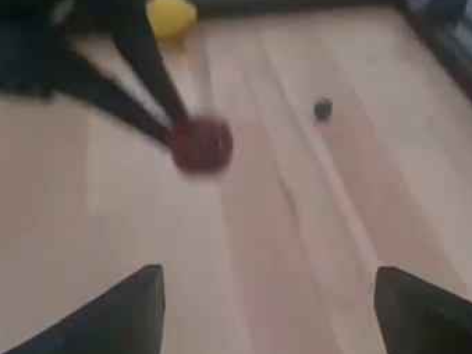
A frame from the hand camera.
| Image vertical correction to aim the fingers at the tiny dark berry seen at x=322, y=109 | Up. |
| the tiny dark berry seen at x=322, y=109 L-R distance from jaws | 72mm to the right. |
| gripper advance to level with the tiny dark berry seen at x=322, y=109 | 285mm. |
